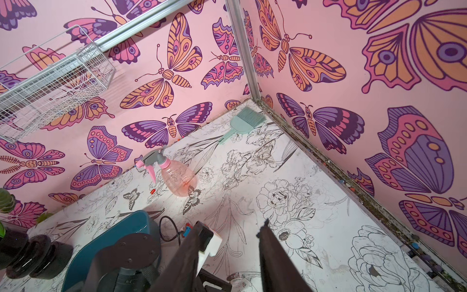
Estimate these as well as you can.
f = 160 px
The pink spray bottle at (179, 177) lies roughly 41.5 centimetres from the fingertips.
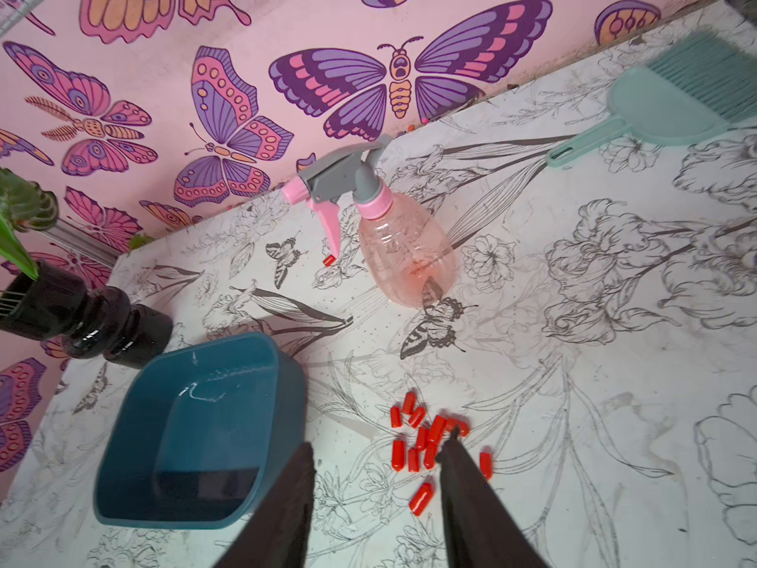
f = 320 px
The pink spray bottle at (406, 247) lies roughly 20.0 centimetres from the fingertips.
